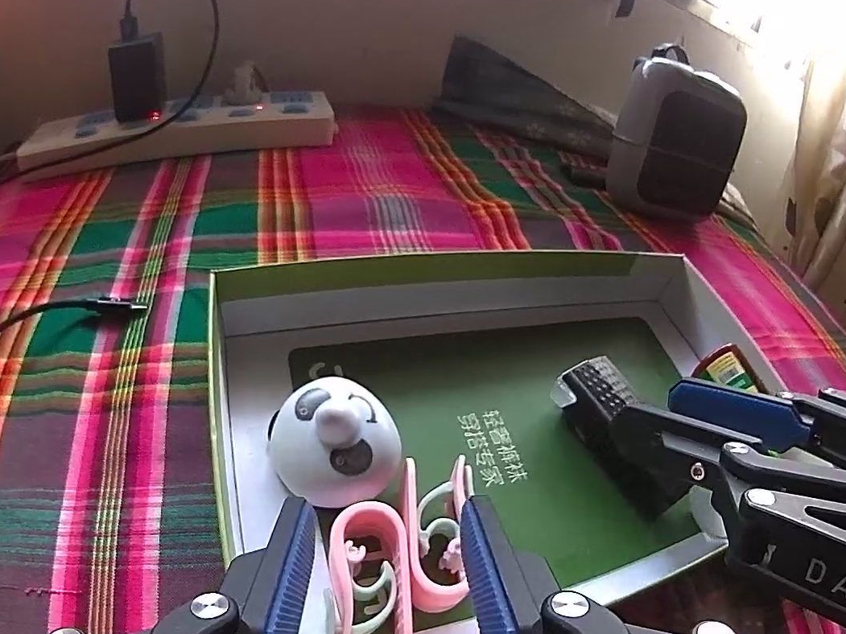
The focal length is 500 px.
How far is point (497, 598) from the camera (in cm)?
8.2
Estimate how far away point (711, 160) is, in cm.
30.9
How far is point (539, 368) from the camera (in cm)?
21.3
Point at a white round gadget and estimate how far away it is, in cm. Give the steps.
Position in the image: (333, 437)
Endpoints: (283, 484), (383, 406)
Size in the image = sqrt((383 - 283)^2 + (484 - 406)^2) = 127 px
Real size: about 4.1 cm
Distance = focal length * real size / size in the image = 500 * 4.1 / 127 = 16.1 cm
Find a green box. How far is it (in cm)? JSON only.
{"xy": [454, 339], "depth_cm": 21.8}
